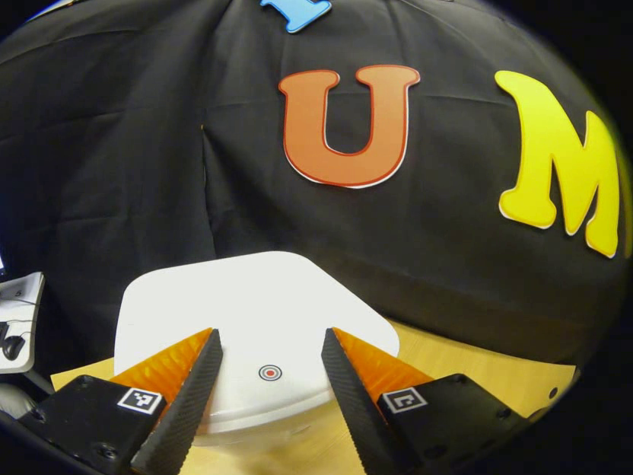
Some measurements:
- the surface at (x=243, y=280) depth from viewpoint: 22.9 cm
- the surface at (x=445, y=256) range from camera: 39.4 cm
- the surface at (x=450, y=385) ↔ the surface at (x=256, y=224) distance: 61.3 cm
